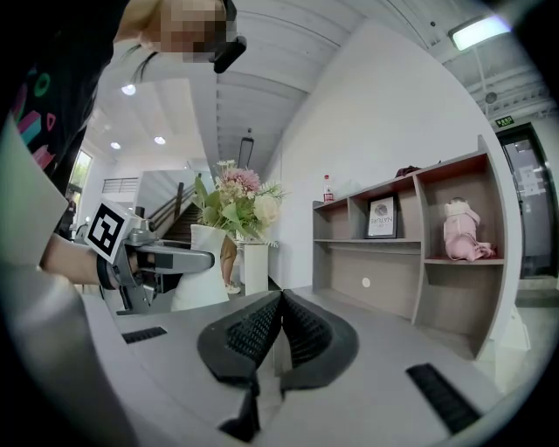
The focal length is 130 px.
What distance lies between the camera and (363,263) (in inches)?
13.34

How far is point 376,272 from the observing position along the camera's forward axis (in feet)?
0.983

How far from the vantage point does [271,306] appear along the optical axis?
87mm

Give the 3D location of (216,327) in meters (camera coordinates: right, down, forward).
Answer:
(-0.034, 0.055, 0.054)

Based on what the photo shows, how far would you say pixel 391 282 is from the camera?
25.5cm

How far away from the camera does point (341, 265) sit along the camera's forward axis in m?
0.412

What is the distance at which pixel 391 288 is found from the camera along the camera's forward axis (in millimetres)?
252

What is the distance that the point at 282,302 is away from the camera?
9.7 cm

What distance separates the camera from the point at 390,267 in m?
0.265

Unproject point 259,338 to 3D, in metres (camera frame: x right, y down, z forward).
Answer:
(-0.014, 0.079, 0.072)

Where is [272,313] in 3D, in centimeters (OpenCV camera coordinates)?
(-0.6, 7.0, 8.8)

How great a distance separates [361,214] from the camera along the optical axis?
0.350 meters
